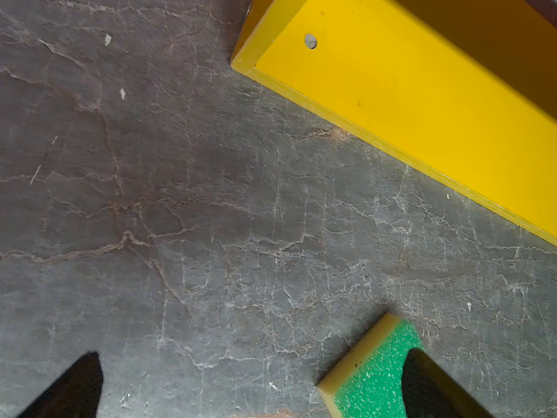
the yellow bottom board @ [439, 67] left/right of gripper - Right.
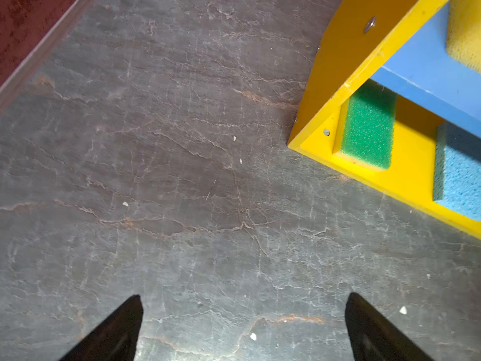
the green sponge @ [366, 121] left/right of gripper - Right.
